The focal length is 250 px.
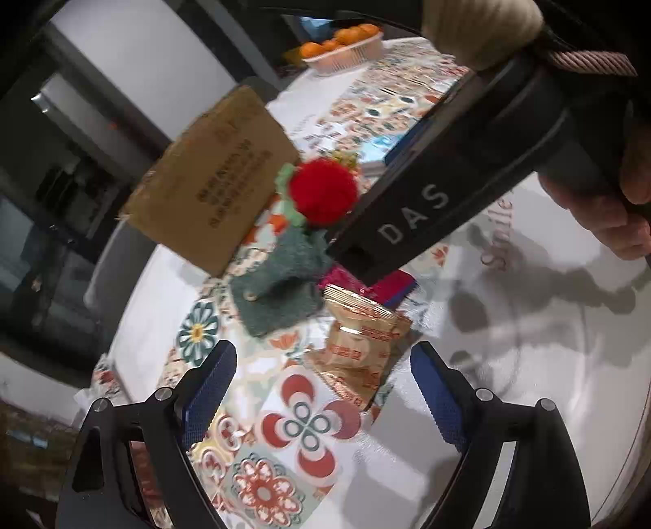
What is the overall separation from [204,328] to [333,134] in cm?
36.2

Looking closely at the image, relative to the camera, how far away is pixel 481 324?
165mm

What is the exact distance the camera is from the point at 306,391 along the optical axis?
0.206 metres

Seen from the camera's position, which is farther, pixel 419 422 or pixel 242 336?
pixel 242 336

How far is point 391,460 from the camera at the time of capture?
5.85 inches

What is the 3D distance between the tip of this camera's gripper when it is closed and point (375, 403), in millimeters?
90

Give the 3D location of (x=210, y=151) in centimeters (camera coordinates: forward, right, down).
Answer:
(25.3, -13.6, -15.0)

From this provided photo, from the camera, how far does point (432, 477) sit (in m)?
0.128

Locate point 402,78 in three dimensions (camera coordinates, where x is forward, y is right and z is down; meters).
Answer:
(0.390, 0.171, -0.425)

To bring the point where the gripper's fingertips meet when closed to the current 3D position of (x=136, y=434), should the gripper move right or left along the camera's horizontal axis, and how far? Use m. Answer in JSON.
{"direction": "left", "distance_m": 0.064}

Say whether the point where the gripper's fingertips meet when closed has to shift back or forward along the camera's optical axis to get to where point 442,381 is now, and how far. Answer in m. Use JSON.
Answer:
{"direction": "back", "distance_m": 0.049}

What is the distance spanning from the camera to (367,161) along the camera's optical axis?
26.3cm

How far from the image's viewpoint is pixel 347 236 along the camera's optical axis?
8.2 cm

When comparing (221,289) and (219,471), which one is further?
(221,289)

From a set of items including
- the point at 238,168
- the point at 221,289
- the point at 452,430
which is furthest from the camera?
the point at 221,289

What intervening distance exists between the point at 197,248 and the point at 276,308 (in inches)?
5.40

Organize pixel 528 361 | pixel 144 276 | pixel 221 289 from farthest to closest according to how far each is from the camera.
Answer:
pixel 144 276
pixel 221 289
pixel 528 361

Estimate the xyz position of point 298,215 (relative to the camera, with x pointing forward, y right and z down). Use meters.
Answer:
(0.246, -0.025, -0.062)

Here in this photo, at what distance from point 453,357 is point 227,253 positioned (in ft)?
0.952

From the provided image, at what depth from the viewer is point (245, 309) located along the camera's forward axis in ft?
0.773

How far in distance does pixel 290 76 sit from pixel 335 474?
10.020 ft

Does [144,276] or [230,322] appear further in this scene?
[144,276]

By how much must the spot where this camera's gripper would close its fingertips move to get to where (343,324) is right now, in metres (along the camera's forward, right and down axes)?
(0.042, 0.015, -0.001)

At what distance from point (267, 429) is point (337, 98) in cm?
59.5

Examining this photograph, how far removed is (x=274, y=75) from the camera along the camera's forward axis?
215.5 cm

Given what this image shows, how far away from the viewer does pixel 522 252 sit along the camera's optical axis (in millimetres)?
169

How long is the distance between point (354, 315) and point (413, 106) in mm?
365
